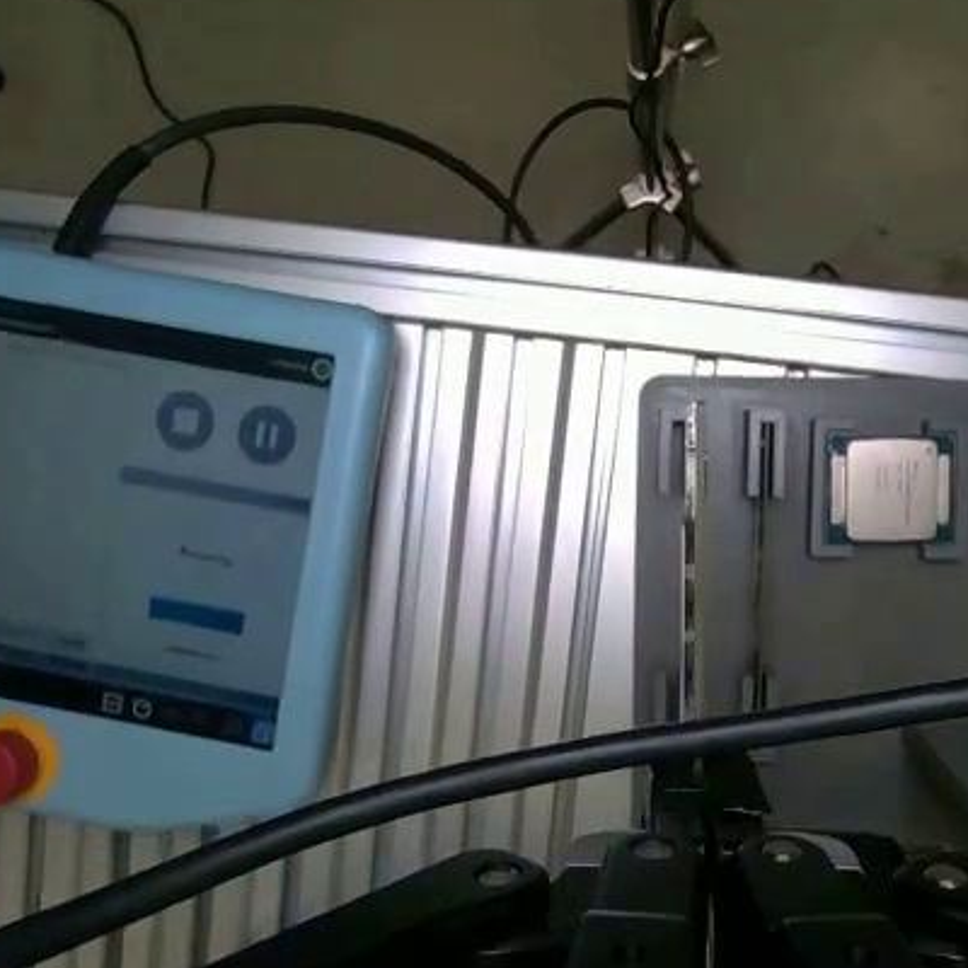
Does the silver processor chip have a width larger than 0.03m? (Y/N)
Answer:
Y.
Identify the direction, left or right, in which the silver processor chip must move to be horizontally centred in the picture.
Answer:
left
